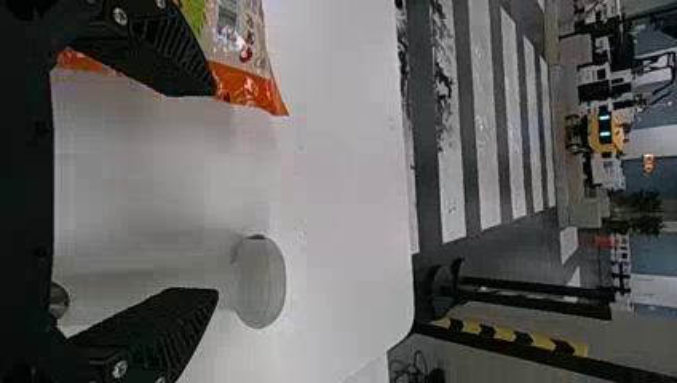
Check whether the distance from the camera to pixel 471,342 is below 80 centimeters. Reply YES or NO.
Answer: NO.
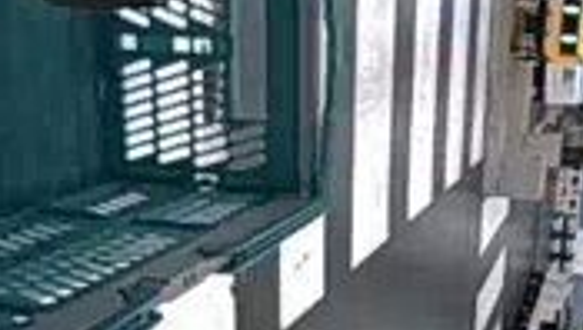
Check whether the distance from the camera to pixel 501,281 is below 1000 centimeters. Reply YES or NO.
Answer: YES.
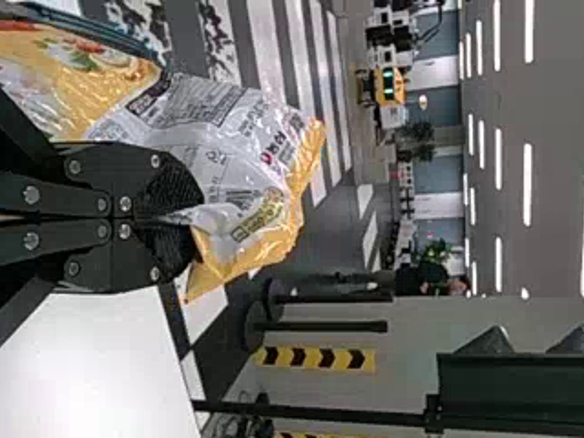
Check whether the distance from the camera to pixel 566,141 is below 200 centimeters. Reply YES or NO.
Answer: NO.
